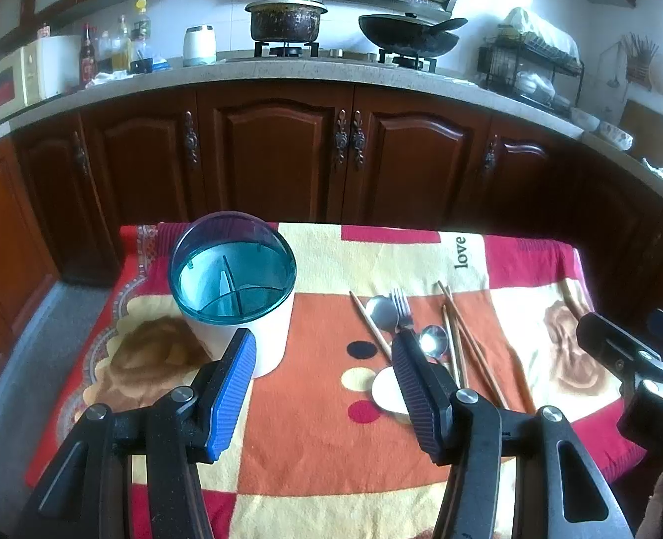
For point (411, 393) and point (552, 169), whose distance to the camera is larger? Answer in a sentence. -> It's point (552, 169).
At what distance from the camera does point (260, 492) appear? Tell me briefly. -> Around 8.6 in.
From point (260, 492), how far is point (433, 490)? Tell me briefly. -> 6.4 in
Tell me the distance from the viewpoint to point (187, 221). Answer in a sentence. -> It's 33.7 in away.
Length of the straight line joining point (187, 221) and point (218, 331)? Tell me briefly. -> Roughly 29.0 in.
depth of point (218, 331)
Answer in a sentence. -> I'd estimate 9.4 in.
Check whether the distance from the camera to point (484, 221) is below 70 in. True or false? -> true
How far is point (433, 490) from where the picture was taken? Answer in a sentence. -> Point (433, 490) sits about 8.9 in away.
